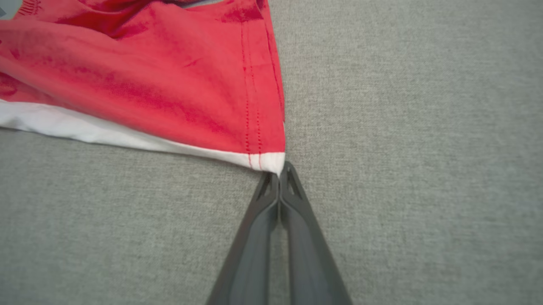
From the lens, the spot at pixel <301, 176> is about 3.9 inches away.
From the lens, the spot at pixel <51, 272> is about 3.9 inches away.
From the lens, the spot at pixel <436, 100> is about 4.3 inches away.
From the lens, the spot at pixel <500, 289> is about 2.9 inches away.
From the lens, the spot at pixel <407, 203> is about 3.5 inches away.
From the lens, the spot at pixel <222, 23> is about 6.0 inches away.
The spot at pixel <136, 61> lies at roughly 5.2 inches from the camera.
